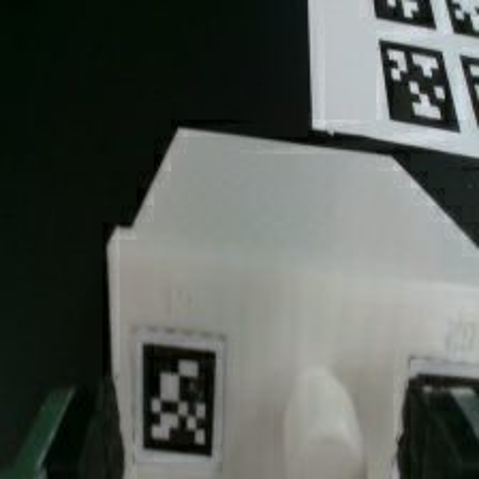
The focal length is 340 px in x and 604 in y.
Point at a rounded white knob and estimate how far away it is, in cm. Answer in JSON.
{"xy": [323, 437], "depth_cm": 7.5}
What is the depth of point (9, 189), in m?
0.187
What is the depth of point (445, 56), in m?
0.249
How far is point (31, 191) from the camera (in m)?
0.188
